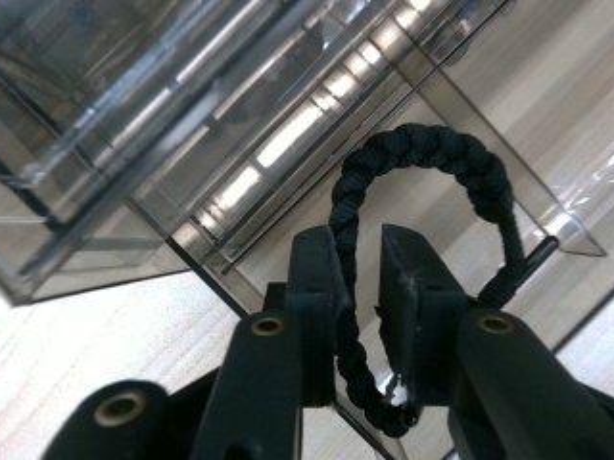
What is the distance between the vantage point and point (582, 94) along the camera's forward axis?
152 mm

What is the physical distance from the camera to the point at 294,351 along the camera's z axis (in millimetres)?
63

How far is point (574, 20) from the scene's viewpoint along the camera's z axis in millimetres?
153

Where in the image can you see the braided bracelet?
(415, 152)

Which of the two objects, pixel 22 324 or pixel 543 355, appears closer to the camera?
pixel 543 355

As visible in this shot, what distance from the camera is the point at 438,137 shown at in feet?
0.304

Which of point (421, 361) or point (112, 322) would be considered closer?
point (421, 361)

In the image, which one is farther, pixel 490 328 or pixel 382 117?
pixel 382 117

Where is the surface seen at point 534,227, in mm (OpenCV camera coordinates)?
(85, -1, 152)

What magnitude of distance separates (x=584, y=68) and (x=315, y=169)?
10.9 cm

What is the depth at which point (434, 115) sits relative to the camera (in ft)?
0.501

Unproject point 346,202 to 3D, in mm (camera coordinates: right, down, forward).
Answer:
(9, -6, 95)

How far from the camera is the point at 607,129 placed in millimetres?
152

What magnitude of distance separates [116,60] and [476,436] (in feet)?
0.549

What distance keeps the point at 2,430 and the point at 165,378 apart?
0.062 m

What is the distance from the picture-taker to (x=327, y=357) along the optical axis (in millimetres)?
73

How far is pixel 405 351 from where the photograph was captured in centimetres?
7.8

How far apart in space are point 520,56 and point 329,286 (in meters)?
0.133
